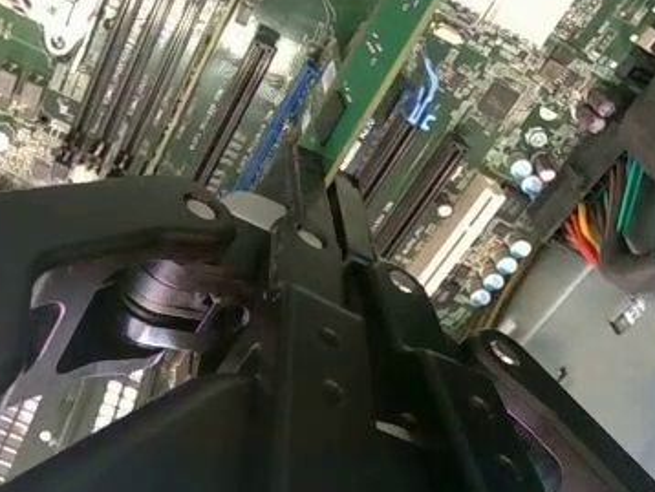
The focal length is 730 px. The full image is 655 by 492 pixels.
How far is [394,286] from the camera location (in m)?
0.132

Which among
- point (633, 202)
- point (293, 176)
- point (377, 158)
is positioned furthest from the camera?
point (377, 158)

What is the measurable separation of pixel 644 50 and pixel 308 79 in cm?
12.0

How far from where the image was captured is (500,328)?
31.7 centimetres

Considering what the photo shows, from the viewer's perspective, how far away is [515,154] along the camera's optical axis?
28.5 centimetres

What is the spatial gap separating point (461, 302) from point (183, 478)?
0.256 meters

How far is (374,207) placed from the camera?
29.6 centimetres

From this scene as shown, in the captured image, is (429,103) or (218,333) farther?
(429,103)

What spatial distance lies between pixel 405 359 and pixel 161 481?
1.85 inches

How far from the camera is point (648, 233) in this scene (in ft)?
0.797

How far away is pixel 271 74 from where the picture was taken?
0.870 ft

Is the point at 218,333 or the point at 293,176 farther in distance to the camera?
the point at 293,176

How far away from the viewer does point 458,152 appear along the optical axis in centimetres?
27.5

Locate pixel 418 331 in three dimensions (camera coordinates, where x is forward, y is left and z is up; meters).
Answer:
(0.120, -0.014, -0.014)

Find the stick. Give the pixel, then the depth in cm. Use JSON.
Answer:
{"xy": [381, 44], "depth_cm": 16.9}

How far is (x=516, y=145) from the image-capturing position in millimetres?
284

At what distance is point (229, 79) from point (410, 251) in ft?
0.338

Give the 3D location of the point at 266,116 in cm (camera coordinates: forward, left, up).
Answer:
(27.4, 2.3, 4.9)
